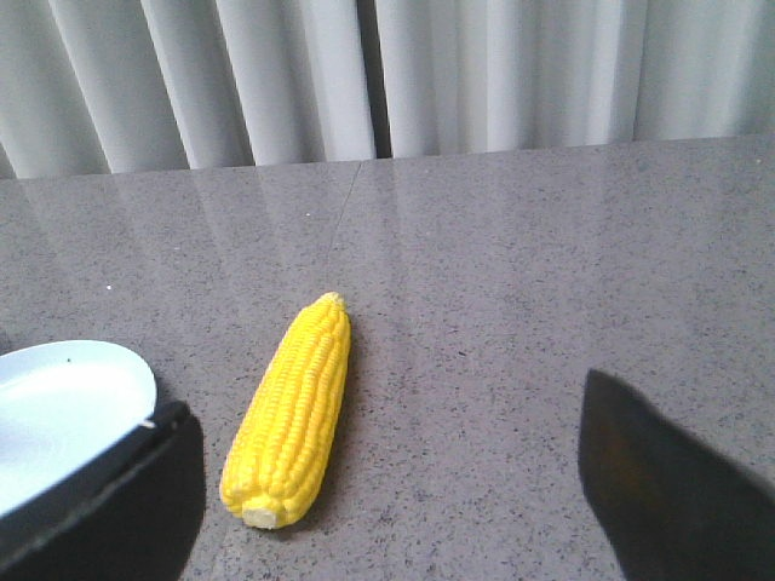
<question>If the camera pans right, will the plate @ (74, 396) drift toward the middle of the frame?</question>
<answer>no</answer>
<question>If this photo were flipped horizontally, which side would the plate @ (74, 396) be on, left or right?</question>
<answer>right</answer>
